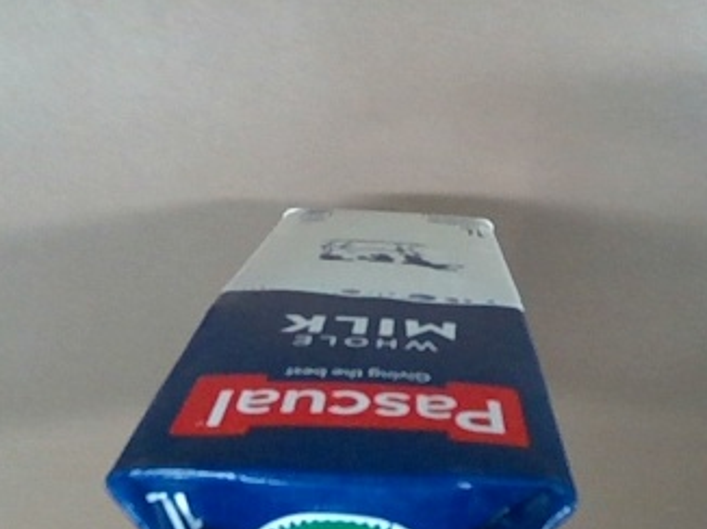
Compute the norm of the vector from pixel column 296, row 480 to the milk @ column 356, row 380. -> about 3.5 centimetres
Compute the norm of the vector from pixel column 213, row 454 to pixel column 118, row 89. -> about 26.7 centimetres
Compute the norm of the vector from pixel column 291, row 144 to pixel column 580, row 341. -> about 15.8 centimetres
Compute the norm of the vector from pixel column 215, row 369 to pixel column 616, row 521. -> about 30.9 centimetres
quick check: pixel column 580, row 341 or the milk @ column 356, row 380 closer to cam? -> the milk @ column 356, row 380
